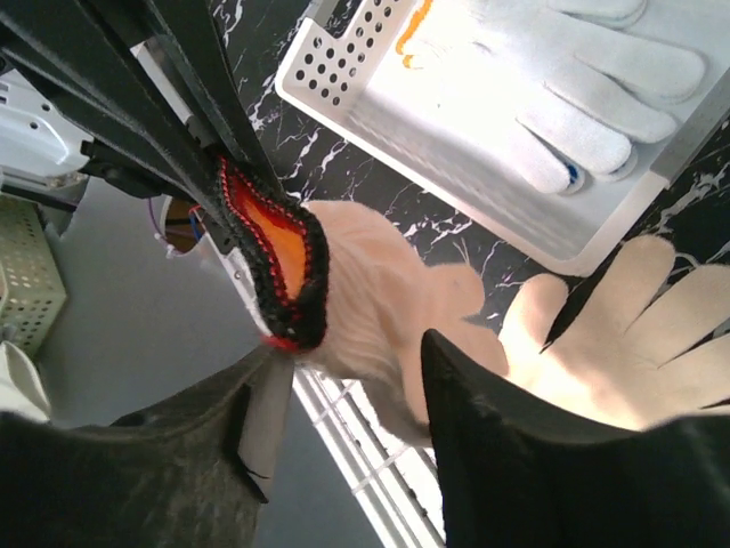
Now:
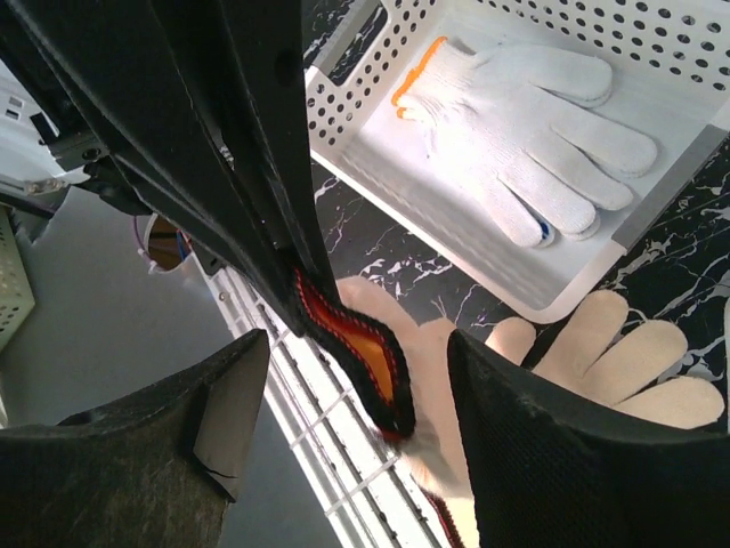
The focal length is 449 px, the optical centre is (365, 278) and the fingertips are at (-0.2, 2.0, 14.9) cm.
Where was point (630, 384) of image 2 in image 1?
[680, 340]
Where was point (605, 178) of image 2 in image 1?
[641, 107]
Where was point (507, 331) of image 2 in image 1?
[535, 290]
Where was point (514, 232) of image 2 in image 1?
[538, 178]
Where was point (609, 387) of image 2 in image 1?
[655, 346]
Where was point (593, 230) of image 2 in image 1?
[630, 168]
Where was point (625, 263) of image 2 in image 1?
[669, 202]
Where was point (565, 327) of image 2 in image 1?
[601, 280]
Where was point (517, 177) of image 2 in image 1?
[538, 116]
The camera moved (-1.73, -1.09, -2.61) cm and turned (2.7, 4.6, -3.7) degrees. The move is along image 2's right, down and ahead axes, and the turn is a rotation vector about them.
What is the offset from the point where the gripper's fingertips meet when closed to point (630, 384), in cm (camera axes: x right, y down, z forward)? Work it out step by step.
Same point in image 1: (680, 340)
Lens distortion: small
Corrected for the turn = (680, 340) rotated by (-2.7, -4.6, 3.7) degrees = (626, 376)
Disparity in y = 376 - 384 = -8 px, too small to triangulate
Depth by eye: about 29.8 cm
Right of the camera: about 17.8 cm
Down from the camera: about 7.1 cm
Offset = (right, down, depth) - fingertips = (17.8, 7.1, 29.8) - (-0.2, 2.0, 14.9) = (18.0, 5.1, 14.9) cm
Between the fingers? no
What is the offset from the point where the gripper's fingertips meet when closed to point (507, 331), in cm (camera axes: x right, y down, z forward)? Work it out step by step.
Same point in image 1: (535, 290)
Lens distortion: small
Corrected for the turn = (535, 290) rotated by (-2.7, -4.6, 3.7) degrees = (494, 320)
Disparity in x = 494 - 507 = -13 px
Pixels from centre = 494 - 365 = 129 px
Depth = (focal length * move right - pixels from centre * move ahead) / disparity = (449 * (-1.73) - 129 * (-2.61)) / (-13) = (-776.77 - (-336.69)) / (-13) = -440.08 / (-13) = 33.9 cm
Right of the camera = (x - centre x) * depth / focal length = (507 - 365) * 33.9 / 449 = 10.7 cm
Down from the camera = (y - centre y) * depth / focal length = (331 - 278) * 33.9 / 449 = 4.0 cm
Offset = (right, down, depth) - fingertips = (10.7, 4.0, 33.9) - (-0.2, 2.0, 14.9) = (10.9, 2.0, 19.0) cm
Between the fingers? no
